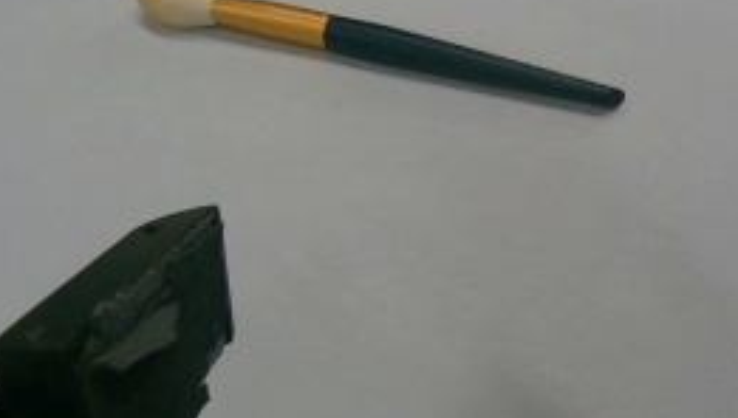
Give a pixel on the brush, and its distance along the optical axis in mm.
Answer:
(374, 38), 215 mm

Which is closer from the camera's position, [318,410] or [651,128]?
[318,410]

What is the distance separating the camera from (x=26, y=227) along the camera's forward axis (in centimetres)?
19.3

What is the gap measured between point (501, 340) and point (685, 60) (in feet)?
0.421

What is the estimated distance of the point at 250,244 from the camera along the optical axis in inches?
7.05

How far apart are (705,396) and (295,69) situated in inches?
6.55

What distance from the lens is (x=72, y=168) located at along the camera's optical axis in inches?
8.10

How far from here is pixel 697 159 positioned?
0.178m

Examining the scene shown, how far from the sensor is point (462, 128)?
0.197m

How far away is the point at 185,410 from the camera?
8.1 cm

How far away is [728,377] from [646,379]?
0.020m

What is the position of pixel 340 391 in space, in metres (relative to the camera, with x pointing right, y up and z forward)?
(-0.006, -0.044, 0.149)

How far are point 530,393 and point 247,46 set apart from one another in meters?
0.163

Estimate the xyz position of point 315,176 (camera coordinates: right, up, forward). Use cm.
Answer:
(-1.6, 1.0, 19.2)

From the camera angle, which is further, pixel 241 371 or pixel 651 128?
pixel 651 128

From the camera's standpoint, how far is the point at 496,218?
0.174 meters

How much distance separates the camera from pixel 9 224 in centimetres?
19.4

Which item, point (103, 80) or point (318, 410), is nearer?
point (318, 410)
